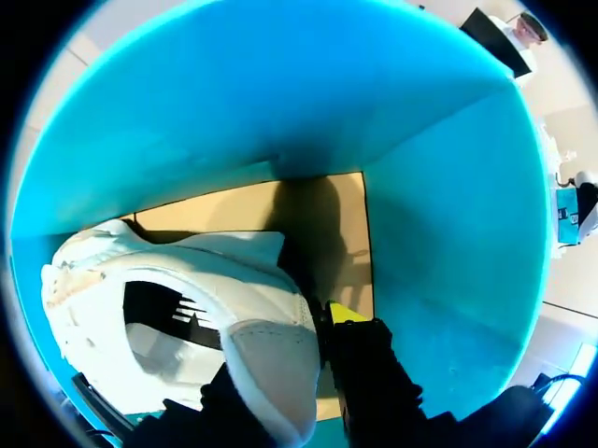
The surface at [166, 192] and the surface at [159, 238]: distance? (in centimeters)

~5.5 centimeters

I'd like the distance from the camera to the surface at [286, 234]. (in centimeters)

~14.8 centimeters

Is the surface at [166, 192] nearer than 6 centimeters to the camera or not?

No

